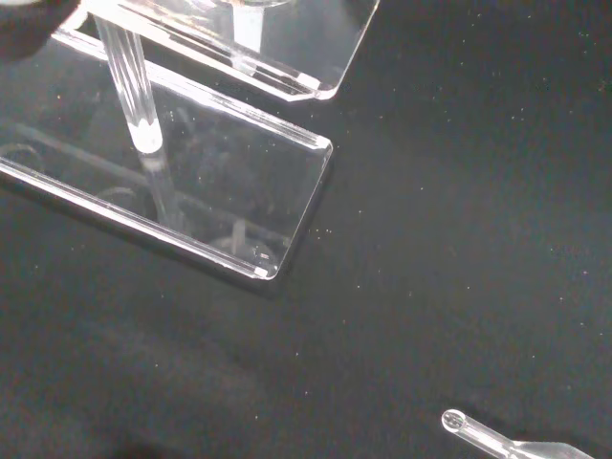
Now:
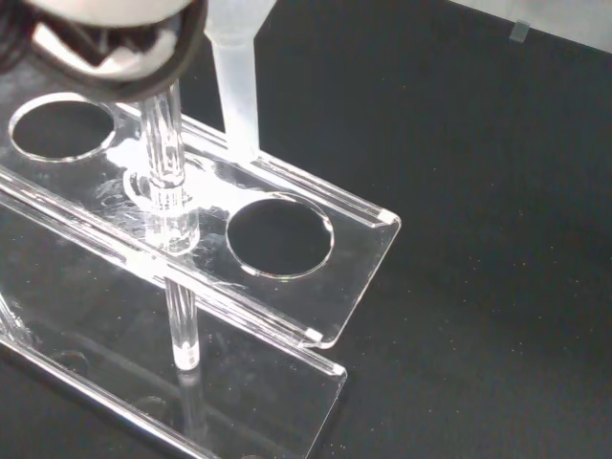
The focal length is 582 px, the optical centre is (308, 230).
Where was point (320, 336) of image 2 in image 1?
[317, 82]
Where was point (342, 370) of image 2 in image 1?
[327, 142]
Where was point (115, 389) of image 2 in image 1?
[70, 180]
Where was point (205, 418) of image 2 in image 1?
[178, 204]
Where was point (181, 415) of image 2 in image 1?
[152, 204]
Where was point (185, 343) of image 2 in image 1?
[143, 121]
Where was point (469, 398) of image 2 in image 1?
[465, 162]
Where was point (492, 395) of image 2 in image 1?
[490, 157]
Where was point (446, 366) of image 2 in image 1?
[440, 131]
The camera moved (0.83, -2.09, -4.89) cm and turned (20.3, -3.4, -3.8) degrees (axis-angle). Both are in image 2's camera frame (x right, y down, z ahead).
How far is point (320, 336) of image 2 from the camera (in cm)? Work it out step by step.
Same point in image 1: (317, 82)
Lens distortion: small
With the camera's turn undone = (317, 82) rotated by (-20.3, 3.4, 3.8) degrees = (354, 293)
Disparity in y = 293 - 336 = -43 px
Pixels from centre = 293 - 230 = 63 px
Depth = (focal length × move down - pixels from centre × move ahead) / disparity = (582 × (-2.09) - 63 × (-4.89)) / (-43) = (-1216.38 - (-308.07)) / (-43) = -908.31 / (-43) = 21.1 cm
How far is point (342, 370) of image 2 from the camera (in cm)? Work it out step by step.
Same point in image 1: (327, 142)
Lens distortion: small
With the camera's turn undone = (327, 142) rotated by (-20.3, 3.4, 3.8) degrees = (361, 353)
Disparity in x = 361 - 342 = 19 px
Pixels from centre = 361 - 308 = 53 px
Depth = (focal length × move right - pixels from centre × move ahead) / disparity = (582 × 0.83 - 53 × (-4.89)) / 19 = (483.06 - (-259.17)) / 19 = 742.23 / 19 = 39.1 cm
